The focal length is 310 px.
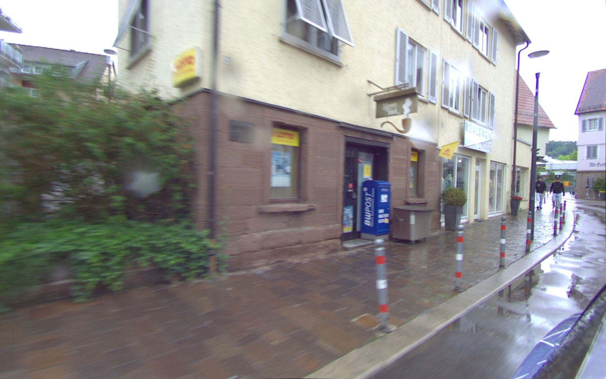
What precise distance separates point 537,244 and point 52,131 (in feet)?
32.1

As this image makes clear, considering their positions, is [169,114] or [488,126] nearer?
[169,114]

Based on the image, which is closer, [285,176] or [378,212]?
[285,176]

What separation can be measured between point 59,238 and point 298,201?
3.63 metres

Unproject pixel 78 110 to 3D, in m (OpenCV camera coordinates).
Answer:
(-2.56, -0.84, 3.64)

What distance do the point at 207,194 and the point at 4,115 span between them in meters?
2.34

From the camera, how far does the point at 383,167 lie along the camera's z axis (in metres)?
7.85

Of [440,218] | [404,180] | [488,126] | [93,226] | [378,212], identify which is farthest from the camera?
[488,126]

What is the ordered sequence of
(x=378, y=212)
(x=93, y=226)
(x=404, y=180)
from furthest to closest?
(x=404, y=180) > (x=378, y=212) > (x=93, y=226)

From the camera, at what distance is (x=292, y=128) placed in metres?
5.83

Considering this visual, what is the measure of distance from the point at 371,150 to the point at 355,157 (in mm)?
695

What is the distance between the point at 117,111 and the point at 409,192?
767cm

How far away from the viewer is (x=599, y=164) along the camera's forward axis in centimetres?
2951

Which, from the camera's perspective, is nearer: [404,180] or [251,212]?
[251,212]

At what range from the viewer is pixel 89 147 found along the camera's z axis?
355 centimetres

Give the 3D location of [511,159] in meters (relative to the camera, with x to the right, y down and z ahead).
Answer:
(10.22, -1.20, 15.05)

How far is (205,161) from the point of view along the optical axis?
14.6 feet

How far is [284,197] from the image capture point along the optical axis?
18.6 ft

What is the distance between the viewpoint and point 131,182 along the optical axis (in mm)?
4319

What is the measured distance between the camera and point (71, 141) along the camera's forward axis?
3.63 meters

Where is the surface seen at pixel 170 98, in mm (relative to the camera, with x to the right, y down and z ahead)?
(-1813, -1185, 4412)

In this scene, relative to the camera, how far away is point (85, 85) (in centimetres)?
436

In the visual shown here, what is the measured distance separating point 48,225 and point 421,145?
329 inches
